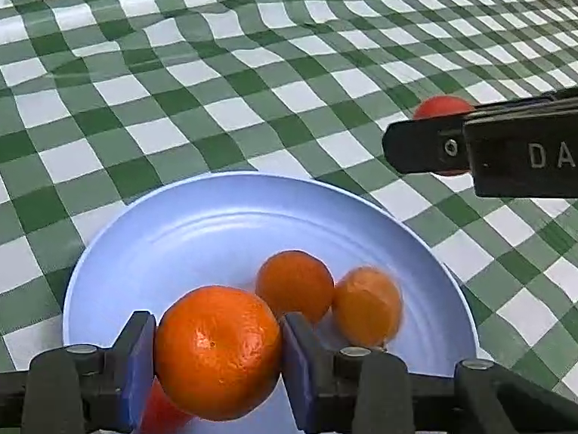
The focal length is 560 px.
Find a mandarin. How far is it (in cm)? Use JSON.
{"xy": [369, 307], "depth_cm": 25.7}
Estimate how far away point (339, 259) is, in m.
0.309
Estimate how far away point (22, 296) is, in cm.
27.3
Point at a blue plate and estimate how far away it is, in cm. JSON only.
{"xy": [208, 228], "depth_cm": 31.0}
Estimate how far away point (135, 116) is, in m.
0.385
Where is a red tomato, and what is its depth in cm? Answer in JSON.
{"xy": [162, 420], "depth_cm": 21.8}
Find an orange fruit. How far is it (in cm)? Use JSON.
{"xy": [217, 348], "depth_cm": 12.6}
